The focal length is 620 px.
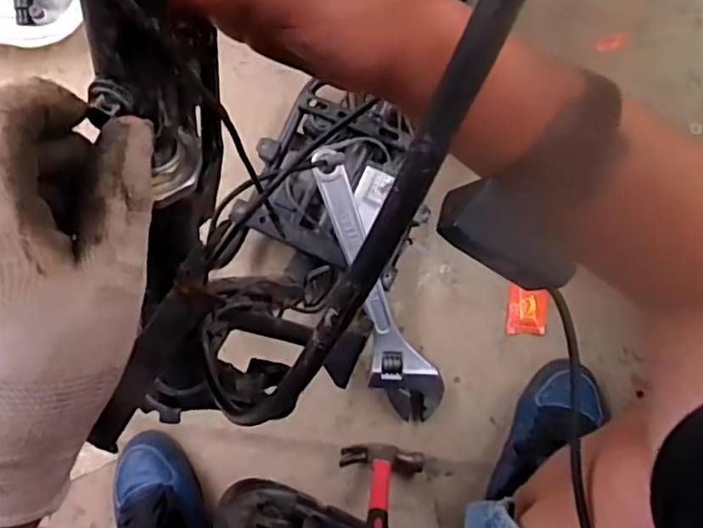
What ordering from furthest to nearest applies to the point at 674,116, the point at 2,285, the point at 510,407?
1. the point at 674,116
2. the point at 510,407
3. the point at 2,285

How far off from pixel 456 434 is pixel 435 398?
65 mm

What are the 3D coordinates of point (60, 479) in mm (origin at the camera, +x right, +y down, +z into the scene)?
(-109, 81, 227)

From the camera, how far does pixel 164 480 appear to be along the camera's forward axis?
2.506ft

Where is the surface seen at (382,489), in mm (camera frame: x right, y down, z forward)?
(35, 263, 723)

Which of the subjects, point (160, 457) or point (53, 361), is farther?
point (160, 457)

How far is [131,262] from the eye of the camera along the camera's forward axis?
217 millimetres

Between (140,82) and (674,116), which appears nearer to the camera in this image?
(140,82)

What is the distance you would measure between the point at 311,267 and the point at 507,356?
12.18 inches

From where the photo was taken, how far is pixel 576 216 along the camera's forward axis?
1.154 feet

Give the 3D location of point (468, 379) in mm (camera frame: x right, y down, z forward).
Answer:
(162, 161, 875)

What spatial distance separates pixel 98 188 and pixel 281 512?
0.62m

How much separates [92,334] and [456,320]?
0.75 m

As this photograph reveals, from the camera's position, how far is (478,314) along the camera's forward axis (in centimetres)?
92.1

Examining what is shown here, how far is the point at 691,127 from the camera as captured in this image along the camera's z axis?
1038 millimetres

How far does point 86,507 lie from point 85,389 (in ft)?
2.37

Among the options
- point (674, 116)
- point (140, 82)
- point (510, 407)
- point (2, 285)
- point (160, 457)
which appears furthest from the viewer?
point (674, 116)

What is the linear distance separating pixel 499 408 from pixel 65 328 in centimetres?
75.2

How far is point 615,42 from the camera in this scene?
3.392 feet

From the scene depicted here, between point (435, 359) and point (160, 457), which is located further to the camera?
point (435, 359)

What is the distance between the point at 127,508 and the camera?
0.76 meters

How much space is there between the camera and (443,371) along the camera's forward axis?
875 millimetres

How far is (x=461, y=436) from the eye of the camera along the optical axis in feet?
2.80
